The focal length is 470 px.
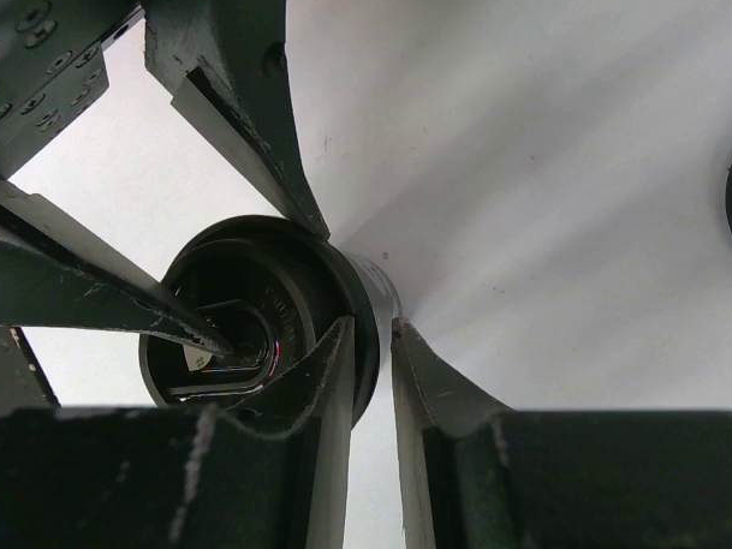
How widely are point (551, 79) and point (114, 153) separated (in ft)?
0.847

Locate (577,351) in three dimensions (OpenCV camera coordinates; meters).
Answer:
(0.098, 0.036, 0.215)

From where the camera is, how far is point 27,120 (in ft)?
0.355

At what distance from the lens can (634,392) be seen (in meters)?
0.208

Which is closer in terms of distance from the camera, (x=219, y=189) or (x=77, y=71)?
(x=77, y=71)

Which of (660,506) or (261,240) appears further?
(261,240)

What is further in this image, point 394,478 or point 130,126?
point 130,126

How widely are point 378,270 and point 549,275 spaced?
3.29 inches

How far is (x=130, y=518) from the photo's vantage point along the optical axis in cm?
3.1

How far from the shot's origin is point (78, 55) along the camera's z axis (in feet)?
0.333

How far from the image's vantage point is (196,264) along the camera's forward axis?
0.509 feet

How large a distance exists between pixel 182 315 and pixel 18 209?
0.046m

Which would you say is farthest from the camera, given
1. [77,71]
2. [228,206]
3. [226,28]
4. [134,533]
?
[228,206]

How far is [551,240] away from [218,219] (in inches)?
7.19

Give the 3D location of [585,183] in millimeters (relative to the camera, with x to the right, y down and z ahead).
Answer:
(100, -42, 211)

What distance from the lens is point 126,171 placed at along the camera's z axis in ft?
0.967

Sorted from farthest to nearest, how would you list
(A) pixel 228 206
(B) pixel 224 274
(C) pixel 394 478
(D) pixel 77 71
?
(A) pixel 228 206 → (C) pixel 394 478 → (B) pixel 224 274 → (D) pixel 77 71

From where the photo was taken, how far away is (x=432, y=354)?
110mm

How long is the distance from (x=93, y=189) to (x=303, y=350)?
23.9cm

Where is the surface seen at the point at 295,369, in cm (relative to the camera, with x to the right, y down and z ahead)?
(-1.5, 2.0, 10.1)

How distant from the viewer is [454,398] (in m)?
0.084

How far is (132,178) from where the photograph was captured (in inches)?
11.55

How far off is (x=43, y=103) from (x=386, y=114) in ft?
0.534
